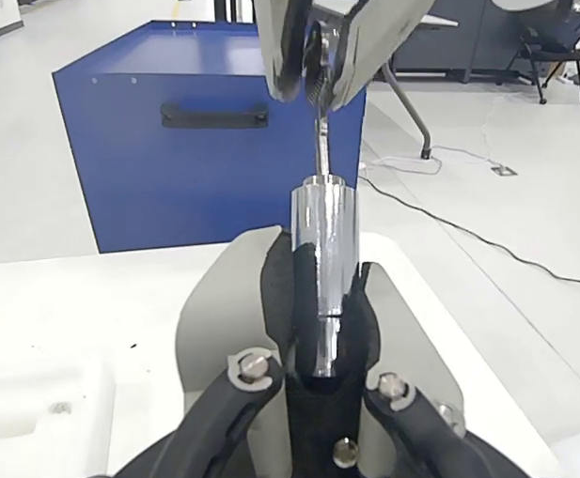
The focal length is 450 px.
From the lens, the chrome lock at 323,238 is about 11.4 cm away.
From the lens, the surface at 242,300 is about 9.7 cm away.
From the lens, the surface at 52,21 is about 586.5 cm away.
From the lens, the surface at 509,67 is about 425.2 cm away.
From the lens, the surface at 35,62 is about 450.6 cm away.
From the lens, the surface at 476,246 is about 183.3 cm away.
